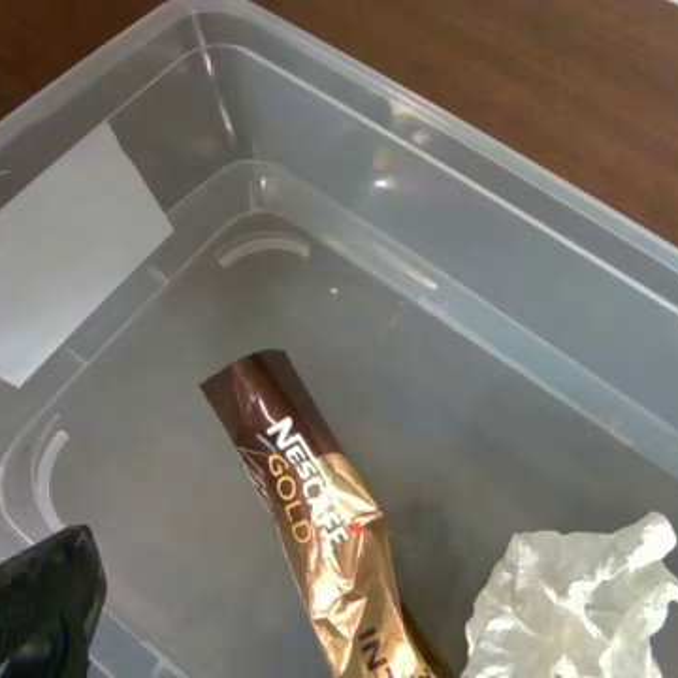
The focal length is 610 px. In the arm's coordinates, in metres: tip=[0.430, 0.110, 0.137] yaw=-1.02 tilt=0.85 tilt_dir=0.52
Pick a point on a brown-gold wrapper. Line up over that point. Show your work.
Brown-gold wrapper: at (313, 490)
Going straight down, the gripper lands at: (386, 578)
Offset right in the picture ≈ -0.025 m
Offset up in the picture ≈ 0.028 m
Picture right, in the arm's axes = (cos(yaw), sin(yaw)) = (cos(-1.02), sin(-1.02)) = (0.523, -0.852)
Picture up, in the arm's axes = (-sin(yaw), cos(yaw)) = (0.852, 0.523)
Move = offset right × picture right + offset up × picture up = -0.025 × (0.523, -0.852) + 0.028 × (0.852, 0.523) = (0.011, 0.036) m
New position = tip + move = (0.430, 0.110) + (0.011, 0.036) = (0.441, 0.146) m
Distance to move = √(0.011² + 0.036²) = 0.038 m
Lined up to begin with (within 0.02 m)? 0.038 ≥ 0.02, so no
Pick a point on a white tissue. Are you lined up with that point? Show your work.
White tissue: at (577, 596)
Going straight down, the gripper lands at: (386, 578)
Offset right in the picture ≈ 0.056 m
Offset up in the picture ≈ -0.005 m
Picture right, in the arm's axes = (cos(yaw), sin(yaw)) = (cos(-1.02), sin(-1.02)) = (0.523, -0.852)
Picture up, in the arm's axes = (-sin(yaw), cos(yaw)) = (0.852, 0.523)
Move = offset right × picture right + offset up × picture up = 0.056 × (0.523, -0.852) + (-0.005) × (0.852, 0.523) = (0.025, -0.050) m
New position = tip + move = (0.430, 0.110) + (0.025, -0.050) = (0.455, 0.060) m
Distance to move = √(0.025² + (-0.050)²) = 0.056 m
Lined up (within 0.02 m)? 0.056 ≥ 0.02, so no
